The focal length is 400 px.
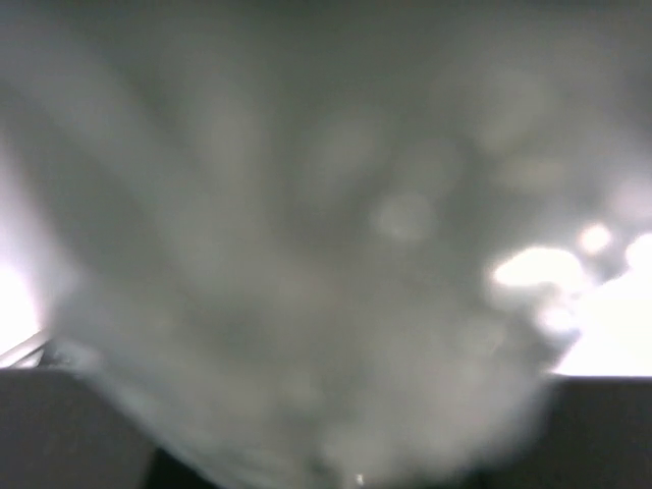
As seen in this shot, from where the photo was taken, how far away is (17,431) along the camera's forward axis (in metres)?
0.031

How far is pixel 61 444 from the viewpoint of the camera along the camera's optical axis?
0.100ft

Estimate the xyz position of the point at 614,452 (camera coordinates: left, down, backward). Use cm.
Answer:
(-2.2, 1.6, -3.0)

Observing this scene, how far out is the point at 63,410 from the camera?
0.032 metres

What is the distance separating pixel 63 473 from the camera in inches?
1.16

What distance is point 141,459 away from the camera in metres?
0.030

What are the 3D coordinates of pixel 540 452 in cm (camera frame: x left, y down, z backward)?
(-1.6, 1.6, -3.0)

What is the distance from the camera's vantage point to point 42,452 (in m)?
0.030

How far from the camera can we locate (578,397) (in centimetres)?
3.3

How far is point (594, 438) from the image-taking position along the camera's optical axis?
0.100 ft

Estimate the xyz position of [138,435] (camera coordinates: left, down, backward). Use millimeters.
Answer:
(15, 15, -31)

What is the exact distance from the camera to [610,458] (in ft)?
0.098
